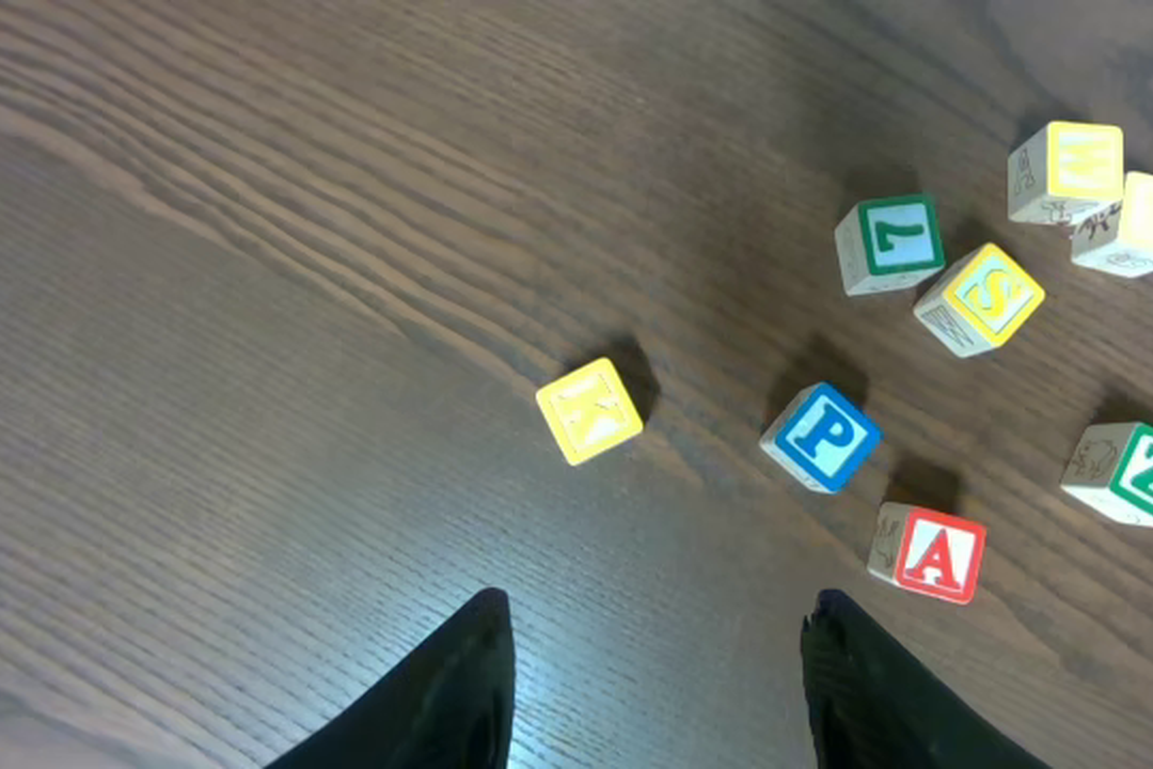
Width across the yellow cube seen at (x=590, y=413), please. (in meters)
Answer:
0.030 m or so.
